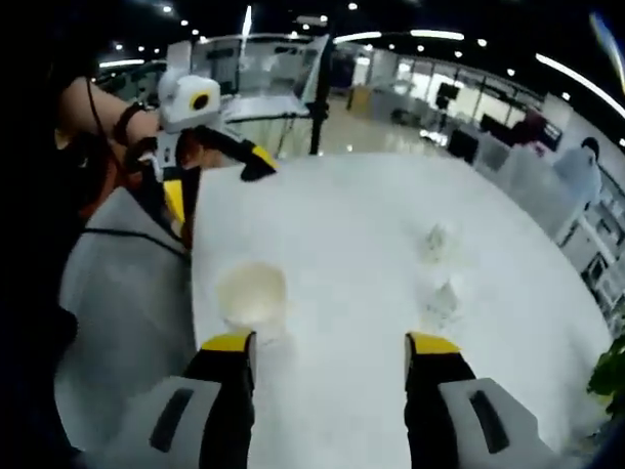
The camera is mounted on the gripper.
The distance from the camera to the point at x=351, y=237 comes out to 40.4 centimeters.
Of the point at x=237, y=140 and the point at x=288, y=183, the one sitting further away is the point at x=288, y=183.
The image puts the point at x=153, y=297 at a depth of 24.0 centimeters.
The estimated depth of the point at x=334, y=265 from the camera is 35.0 centimeters.
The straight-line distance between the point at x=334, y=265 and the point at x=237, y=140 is 24.3 centimeters.
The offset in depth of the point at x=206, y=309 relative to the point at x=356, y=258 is -9.3 centimeters.
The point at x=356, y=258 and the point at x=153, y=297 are 33.1 centimeters apart.
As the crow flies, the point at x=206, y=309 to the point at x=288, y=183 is 35.8 centimeters.
